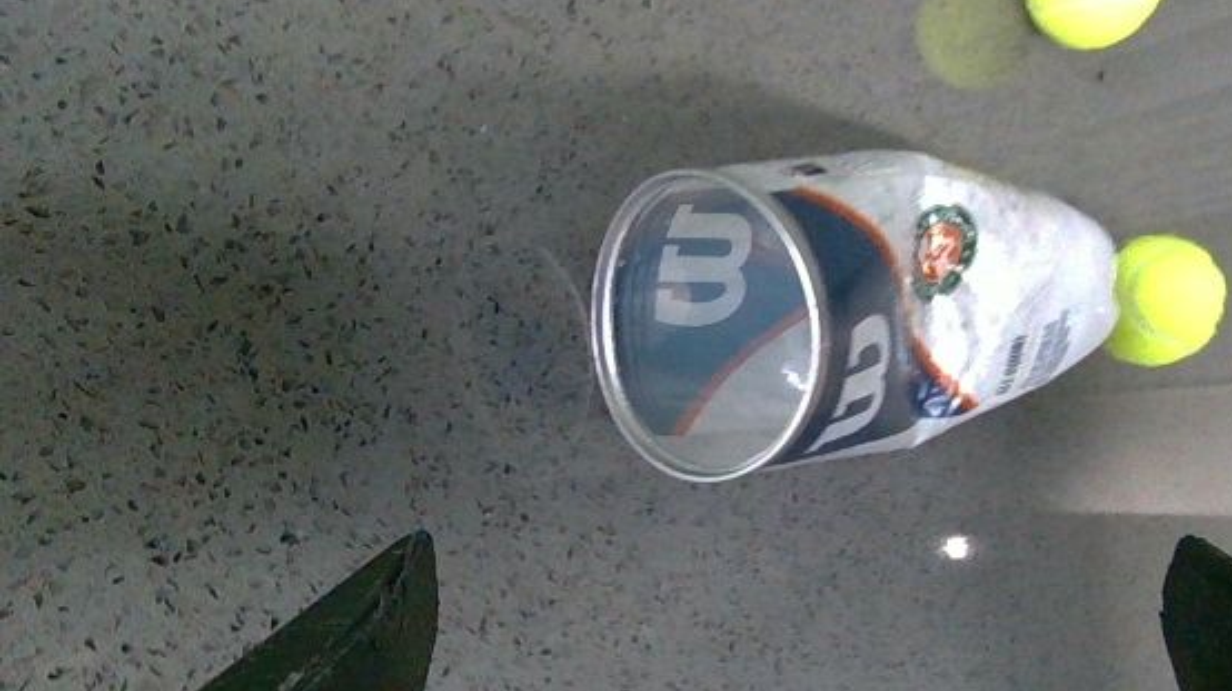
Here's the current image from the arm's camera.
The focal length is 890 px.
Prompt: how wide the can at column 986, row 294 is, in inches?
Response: 3.0 inches or so.

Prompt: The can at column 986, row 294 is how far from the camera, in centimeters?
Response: The depth is 24.6 centimeters.

